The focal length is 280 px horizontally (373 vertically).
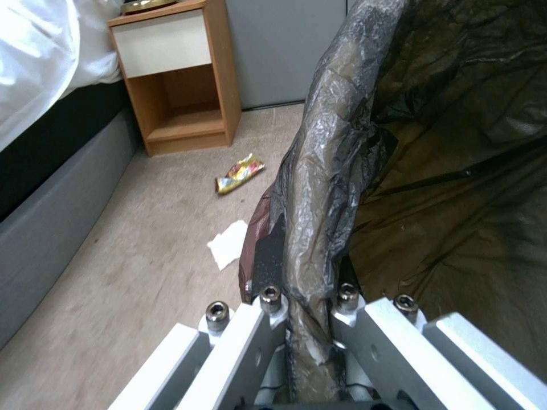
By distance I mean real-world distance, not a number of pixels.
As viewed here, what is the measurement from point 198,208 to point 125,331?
0.34 metres

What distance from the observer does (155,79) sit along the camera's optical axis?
3.906 feet

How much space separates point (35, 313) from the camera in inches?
26.46

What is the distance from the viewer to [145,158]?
111.6cm

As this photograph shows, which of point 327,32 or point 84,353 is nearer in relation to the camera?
point 84,353

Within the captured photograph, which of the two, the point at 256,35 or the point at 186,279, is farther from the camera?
the point at 256,35

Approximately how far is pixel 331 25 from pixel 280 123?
36.5cm

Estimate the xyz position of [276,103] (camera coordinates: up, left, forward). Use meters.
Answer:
(0.366, -0.017, 1.306)

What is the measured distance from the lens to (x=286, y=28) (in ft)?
3.79

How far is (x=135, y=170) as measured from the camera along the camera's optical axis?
1063 mm

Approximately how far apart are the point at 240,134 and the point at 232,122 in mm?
48

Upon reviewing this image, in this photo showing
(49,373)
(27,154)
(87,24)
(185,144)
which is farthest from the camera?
(185,144)

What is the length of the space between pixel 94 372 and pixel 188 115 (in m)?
0.85

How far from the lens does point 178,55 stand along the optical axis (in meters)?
0.96

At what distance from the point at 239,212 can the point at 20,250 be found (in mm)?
533

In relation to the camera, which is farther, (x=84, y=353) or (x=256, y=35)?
(x=256, y=35)

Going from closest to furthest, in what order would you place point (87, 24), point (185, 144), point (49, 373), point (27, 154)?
point (49, 373), point (27, 154), point (87, 24), point (185, 144)

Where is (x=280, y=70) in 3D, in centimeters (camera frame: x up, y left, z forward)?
(45.8, -3.6, 123.3)

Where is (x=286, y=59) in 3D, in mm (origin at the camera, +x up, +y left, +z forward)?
(486, -60, 1211)

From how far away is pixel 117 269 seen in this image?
738 millimetres

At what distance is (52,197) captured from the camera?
73.2 centimetres

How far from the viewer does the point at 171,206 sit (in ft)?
2.92

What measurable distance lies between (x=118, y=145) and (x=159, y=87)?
1.015 ft
